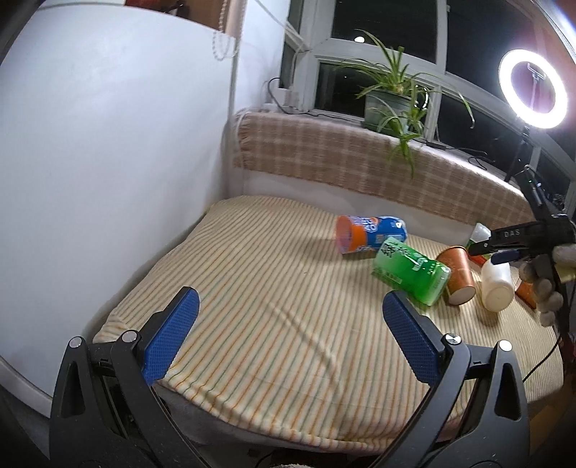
What's the distance from my viewpoint to point <310, 105>, in centimetres? Format: JSON -> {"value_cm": 107.5}
Tell me the distance from the camera to point <169, 211>. Give it in centimetres. Format: JSON -> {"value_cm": 38.1}
How far are point <112, 273> and point <419, 243> from each other, in centimetres? Format: JSON -> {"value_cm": 60.2}
Quick one: point <161, 122> or point <419, 243>, which is farther out from the camera? Format: JSON -> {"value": "point <419, 243>"}
Is point <234, 81> further back in the scene than point <145, 255>? Format: JSON -> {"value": true}
